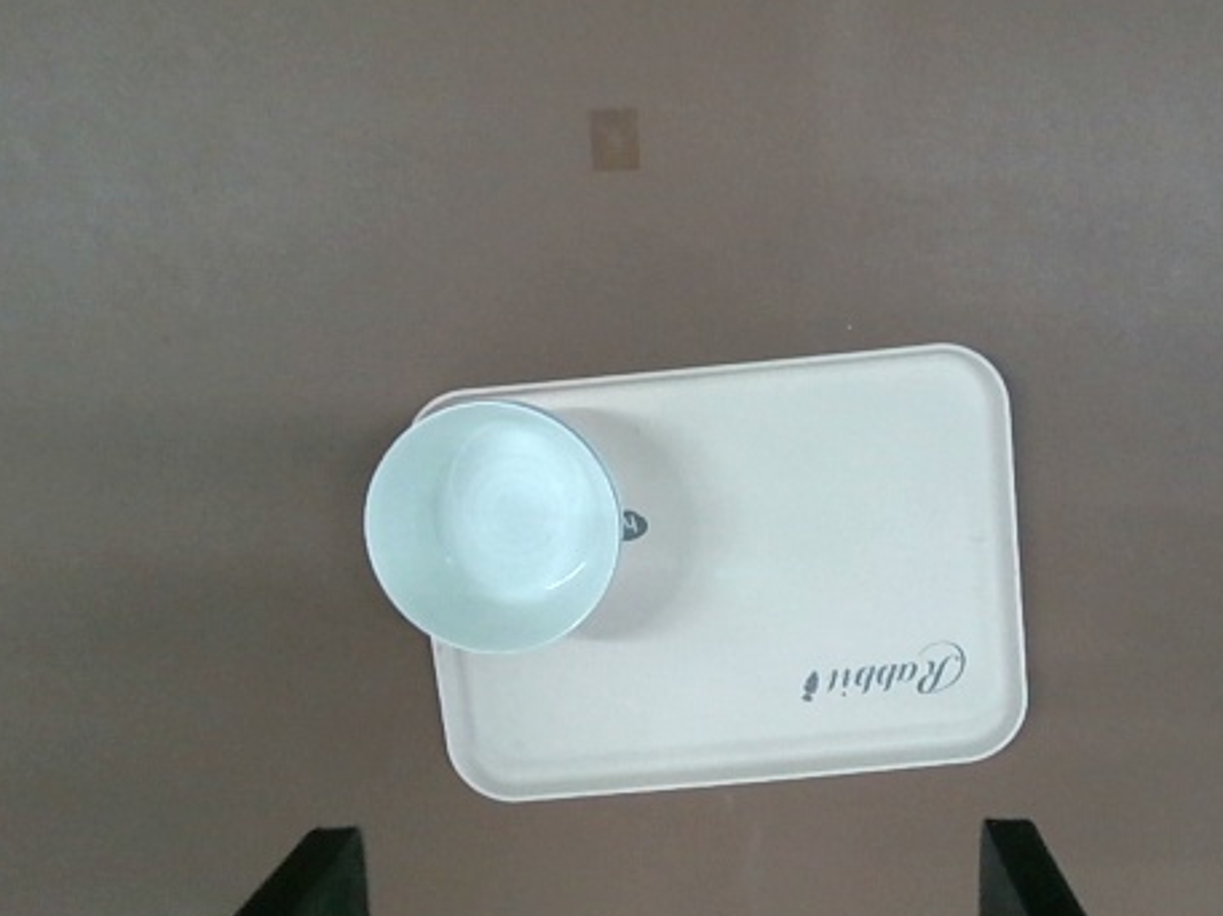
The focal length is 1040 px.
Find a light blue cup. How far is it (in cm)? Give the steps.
Position in the image: (496, 512)
Opposite edges: (365, 526), (622, 526)
Size in the image = 622 - 365 = 257 px
Actual size ≈ 11.9 cm
Distance = focal length · actual size / size in the image = 1040 · 11.9 / 257 = 48.2 cm
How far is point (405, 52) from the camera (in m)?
0.508
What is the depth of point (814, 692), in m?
0.548
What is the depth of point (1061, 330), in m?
0.522
